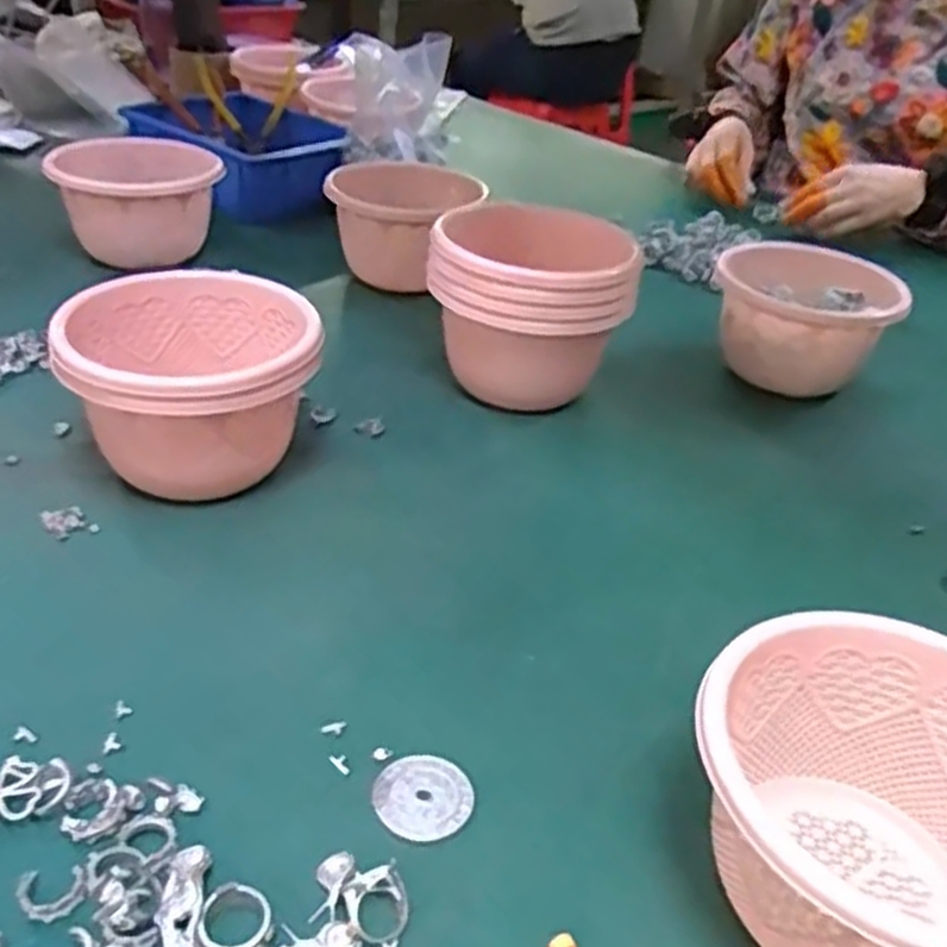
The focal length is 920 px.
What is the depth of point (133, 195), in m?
0.797
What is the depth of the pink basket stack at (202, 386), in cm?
56.9
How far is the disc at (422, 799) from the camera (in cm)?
40.4
